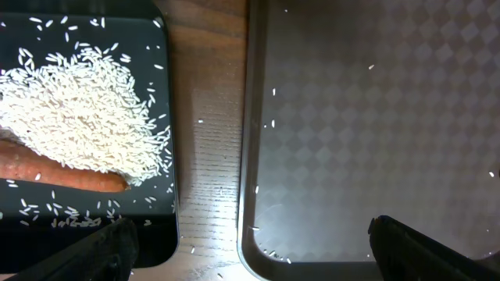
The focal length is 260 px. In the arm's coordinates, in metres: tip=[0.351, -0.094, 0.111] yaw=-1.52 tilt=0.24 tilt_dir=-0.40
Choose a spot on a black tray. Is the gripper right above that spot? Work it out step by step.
Black tray: at (86, 23)
Where the gripper would land: (235, 147)
Offset right in the image ~ -0.104 m
Offset up in the image ~ 0.092 m
Image right, in the arm's axes = (cos(yaw), sin(yaw)) = (cos(-1.52), sin(-1.52)) = (0.051, -0.999)
Image up, in the arm's axes = (-sin(yaw), cos(yaw)) = (0.999, 0.051)
Move = offset right * image right + offset up * image up = -0.104 * (0.051, -0.999) + 0.092 * (0.999, 0.051) = (0.087, 0.109) m
Goal = tip + move = (0.351, -0.094) + (0.087, 0.109) = (0.438, 0.015) m
Length of the move = sqrt(0.087**2 + 0.109**2) = 0.139 m
Lined up (within 0.02 m)? 0.139 >= 0.02, so no
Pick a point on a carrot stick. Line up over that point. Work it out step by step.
Carrot stick: at (70, 176)
Where the gripper would land: (235, 147)
Offset right in the image ~ -0.124 m
Offset up in the image ~ -0.016 m
Image right, in the arm's axes = (cos(yaw), sin(yaw)) = (cos(-1.52), sin(-1.52)) = (0.051, -0.999)
Image up, in the arm's axes = (-sin(yaw), cos(yaw)) = (0.999, 0.051)
Move = offset right * image right + offset up * image up = -0.124 * (0.051, -0.999) + (-0.016) * (0.999, 0.051) = (-0.022, 0.123) m
Goal = tip + move = (0.351, -0.094) + (-0.022, 0.123) = (0.329, 0.029) m
Length of the move = sqrt((-0.022)**2 + 0.123**2) = 0.125 m
Lined up before the move (within 0.02 m)? 0.125 >= 0.02, so no
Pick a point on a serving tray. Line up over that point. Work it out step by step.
Serving tray: at (375, 117)
Where the gripper would land: (235, 147)
Offset right in the image ~ 0.116 m
Offset up in the image ~ 0.026 m
Image right, in the arm's axes = (cos(yaw), sin(yaw)) = (cos(-1.52), sin(-1.52)) = (0.051, -0.999)
Image up, in the arm's axes = (-sin(yaw), cos(yaw)) = (0.999, 0.051)
Move = offset right * image right + offset up * image up = 0.116 * (0.051, -0.999) + 0.026 * (0.999, 0.051) = (0.032, -0.115) m
Goal = tip + move = (0.351, -0.094) + (0.032, -0.115) = (0.383, -0.209) m
Length of the move = sqrt(0.032**2 + (-0.115)**2) = 0.119 m
Lined up before the move (within 0.02 m)? 0.119 >= 0.02, so no
